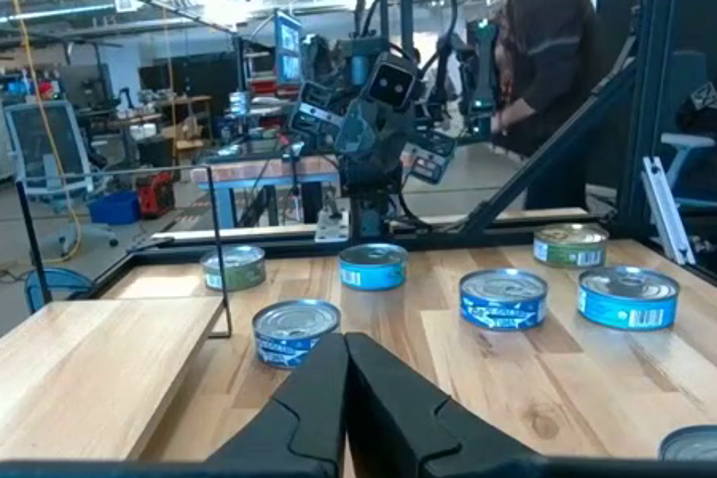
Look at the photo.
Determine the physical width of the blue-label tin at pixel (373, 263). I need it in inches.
Around 3.2 in.

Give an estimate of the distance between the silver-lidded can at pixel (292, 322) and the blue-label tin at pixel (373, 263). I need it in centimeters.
Around 16.9 cm.

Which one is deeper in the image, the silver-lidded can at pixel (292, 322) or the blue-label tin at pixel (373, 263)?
The blue-label tin.

